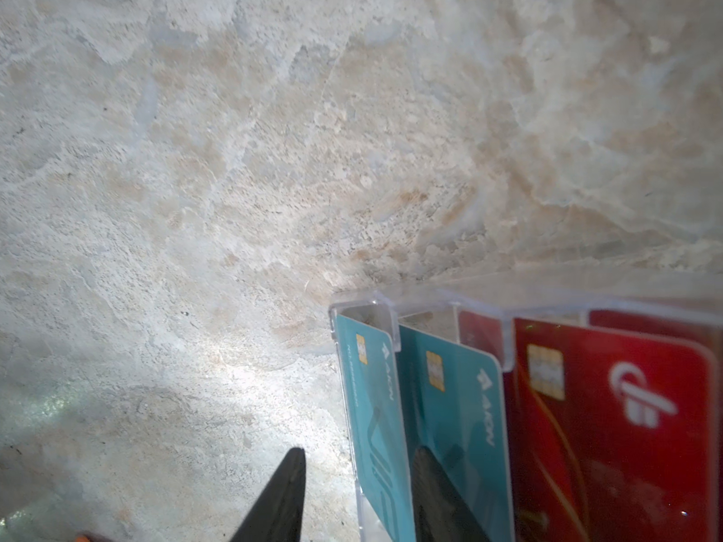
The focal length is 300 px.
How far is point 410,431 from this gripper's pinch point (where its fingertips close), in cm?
2.5

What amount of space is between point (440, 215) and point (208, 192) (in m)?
0.113

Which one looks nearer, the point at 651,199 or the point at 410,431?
the point at 410,431

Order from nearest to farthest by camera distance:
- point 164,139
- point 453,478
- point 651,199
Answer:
point 453,478
point 651,199
point 164,139

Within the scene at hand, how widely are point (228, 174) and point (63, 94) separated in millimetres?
95

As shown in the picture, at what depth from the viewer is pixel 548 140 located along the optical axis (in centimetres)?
13.4

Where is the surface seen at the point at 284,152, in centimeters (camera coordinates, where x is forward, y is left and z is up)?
(14.6, 3.7, 5.1)

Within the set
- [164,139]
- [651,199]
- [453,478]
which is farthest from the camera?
[164,139]

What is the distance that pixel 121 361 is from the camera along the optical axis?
0.535ft

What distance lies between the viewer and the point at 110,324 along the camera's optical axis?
6.38 inches

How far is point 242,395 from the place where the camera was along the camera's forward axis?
15.7 cm

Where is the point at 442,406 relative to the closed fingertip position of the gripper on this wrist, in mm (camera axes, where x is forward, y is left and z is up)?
(1, -28, 18)

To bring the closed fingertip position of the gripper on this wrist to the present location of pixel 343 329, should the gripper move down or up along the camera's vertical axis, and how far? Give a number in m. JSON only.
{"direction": "up", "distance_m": 0.031}

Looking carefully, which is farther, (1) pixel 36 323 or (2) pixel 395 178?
(1) pixel 36 323

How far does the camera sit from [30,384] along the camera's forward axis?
0.170 m

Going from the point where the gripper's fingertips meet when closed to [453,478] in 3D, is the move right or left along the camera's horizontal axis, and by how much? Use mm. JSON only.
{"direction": "right", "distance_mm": 32}

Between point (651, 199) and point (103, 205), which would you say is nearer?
point (651, 199)

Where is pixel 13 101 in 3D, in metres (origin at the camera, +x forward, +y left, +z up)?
(0.159, 0.181, 0.083)

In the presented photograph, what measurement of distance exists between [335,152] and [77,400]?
19.6cm

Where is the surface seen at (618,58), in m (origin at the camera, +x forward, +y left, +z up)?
(0.130, -0.102, 0.079)

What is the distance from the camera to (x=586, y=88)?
0.131m

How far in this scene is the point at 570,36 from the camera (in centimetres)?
13.1

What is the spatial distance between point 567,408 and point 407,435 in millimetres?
54

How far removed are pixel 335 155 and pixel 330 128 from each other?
0.45 inches

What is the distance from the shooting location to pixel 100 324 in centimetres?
16.3

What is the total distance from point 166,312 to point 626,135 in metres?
0.226

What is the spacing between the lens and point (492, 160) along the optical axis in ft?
0.449
